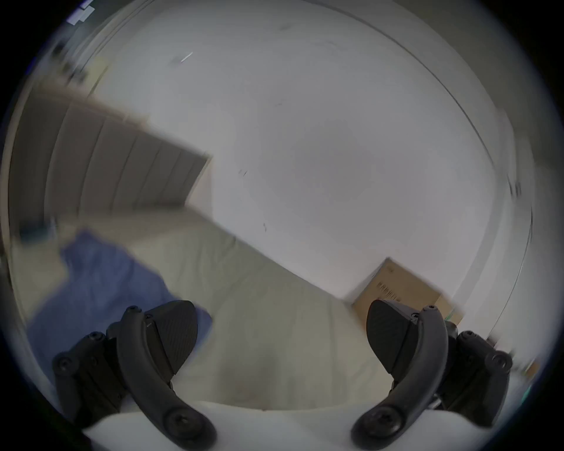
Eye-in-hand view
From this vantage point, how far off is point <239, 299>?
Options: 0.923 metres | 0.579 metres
0.579 metres
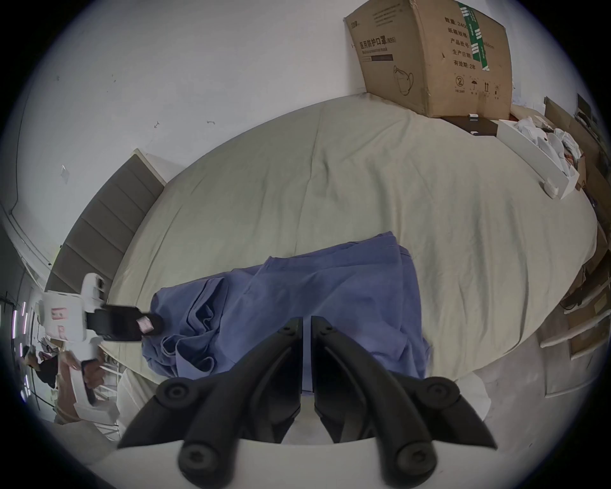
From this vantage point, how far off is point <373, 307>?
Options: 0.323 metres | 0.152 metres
0.152 metres
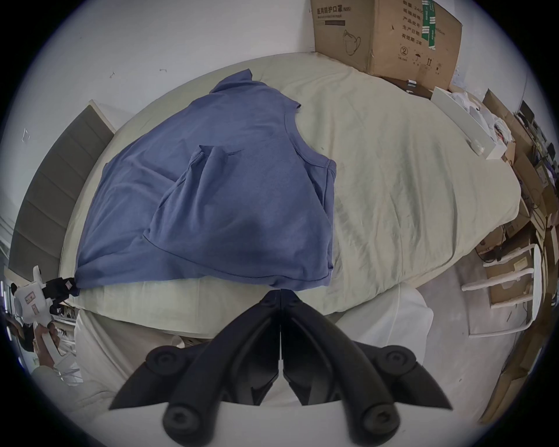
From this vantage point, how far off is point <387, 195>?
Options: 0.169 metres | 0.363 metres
0.169 metres
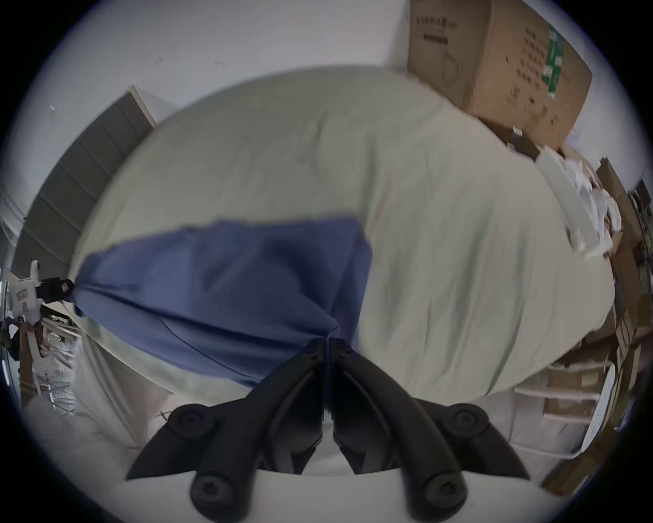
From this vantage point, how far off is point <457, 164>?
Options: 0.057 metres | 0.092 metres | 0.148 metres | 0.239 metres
0.239 metres
